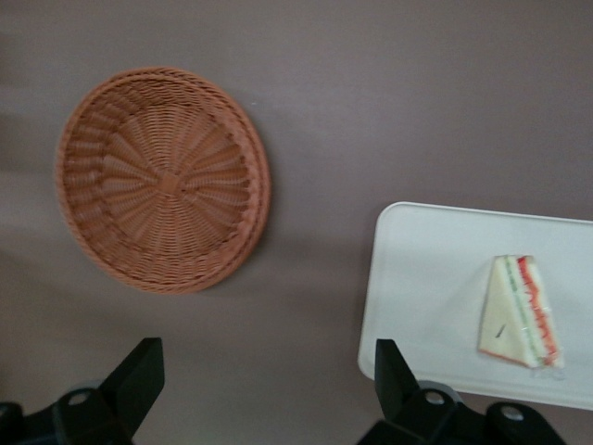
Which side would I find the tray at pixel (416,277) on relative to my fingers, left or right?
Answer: Looks like right.
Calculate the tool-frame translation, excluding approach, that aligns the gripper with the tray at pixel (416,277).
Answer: Shift 17.9 cm to the right and 7.4 cm down.
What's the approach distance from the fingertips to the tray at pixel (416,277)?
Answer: Still 33.2 cm.
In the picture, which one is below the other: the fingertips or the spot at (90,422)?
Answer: The spot at (90,422) appears below the fingertips in the picture.
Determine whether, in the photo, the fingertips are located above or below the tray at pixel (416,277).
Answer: The fingertips appear below the tray at pixel (416,277) in the photo.
